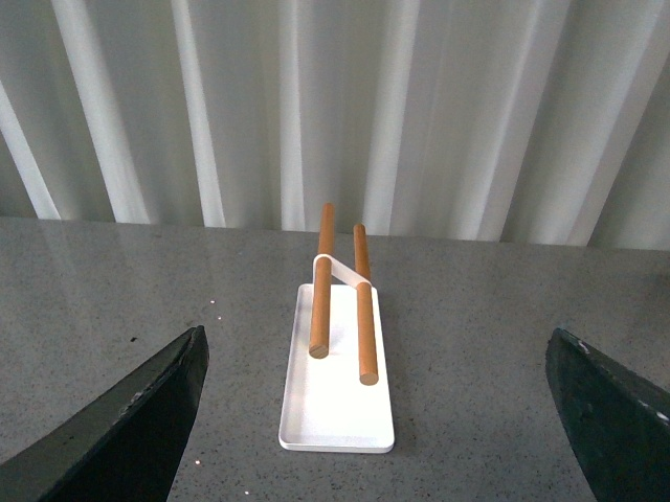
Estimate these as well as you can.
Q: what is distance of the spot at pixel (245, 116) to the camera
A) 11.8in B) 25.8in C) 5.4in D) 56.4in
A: B
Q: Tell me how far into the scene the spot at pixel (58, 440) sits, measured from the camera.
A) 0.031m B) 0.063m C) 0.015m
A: B
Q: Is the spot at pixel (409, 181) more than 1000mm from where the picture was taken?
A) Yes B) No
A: B
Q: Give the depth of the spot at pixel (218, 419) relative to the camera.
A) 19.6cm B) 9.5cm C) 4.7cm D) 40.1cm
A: D
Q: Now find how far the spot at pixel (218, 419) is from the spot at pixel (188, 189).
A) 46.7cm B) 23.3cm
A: A
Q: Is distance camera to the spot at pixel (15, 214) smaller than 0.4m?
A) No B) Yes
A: A
